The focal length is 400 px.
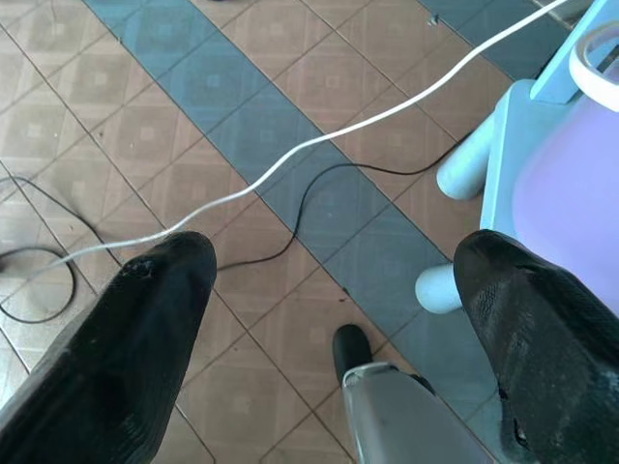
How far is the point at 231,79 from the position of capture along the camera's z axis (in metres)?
0.909

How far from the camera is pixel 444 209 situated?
808mm

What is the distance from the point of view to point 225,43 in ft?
3.044

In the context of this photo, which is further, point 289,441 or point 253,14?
point 253,14

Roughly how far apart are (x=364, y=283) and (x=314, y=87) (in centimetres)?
45.8

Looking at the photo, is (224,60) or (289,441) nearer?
(289,441)

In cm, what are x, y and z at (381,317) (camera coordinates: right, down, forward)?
(13.4, 16.7, 76.7)

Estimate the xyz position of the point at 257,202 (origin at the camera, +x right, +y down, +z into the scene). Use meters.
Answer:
(-0.119, -0.065, 0.841)

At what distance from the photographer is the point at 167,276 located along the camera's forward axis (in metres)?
0.071

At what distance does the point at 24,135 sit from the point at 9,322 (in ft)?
1.402

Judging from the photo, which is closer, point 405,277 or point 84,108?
point 405,277

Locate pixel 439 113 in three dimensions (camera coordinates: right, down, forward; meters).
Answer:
(0.278, -0.262, 0.857)

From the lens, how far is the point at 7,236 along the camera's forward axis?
85.9cm

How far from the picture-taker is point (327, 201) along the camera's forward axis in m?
0.830

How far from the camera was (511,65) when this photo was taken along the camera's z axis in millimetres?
870

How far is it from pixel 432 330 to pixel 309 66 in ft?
2.100

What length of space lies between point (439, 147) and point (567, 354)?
2.749 feet

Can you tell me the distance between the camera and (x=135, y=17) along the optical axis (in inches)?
37.64

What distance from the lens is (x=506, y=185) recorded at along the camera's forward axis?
500 millimetres

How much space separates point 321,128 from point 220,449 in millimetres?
688
